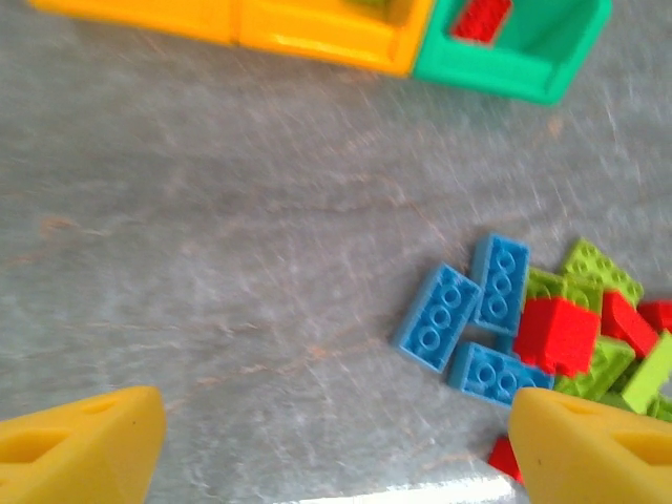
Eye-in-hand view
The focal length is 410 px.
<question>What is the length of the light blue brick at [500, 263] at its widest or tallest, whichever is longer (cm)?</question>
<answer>6.6 centimeters</answer>
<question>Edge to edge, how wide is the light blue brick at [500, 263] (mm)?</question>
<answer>35 millimeters</answer>
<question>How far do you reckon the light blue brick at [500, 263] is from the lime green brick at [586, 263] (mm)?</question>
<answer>76 millimeters</answer>
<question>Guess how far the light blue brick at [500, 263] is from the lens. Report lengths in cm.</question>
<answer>29.4 centimeters</answer>
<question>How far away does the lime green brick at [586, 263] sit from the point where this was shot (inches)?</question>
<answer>12.3 inches</answer>
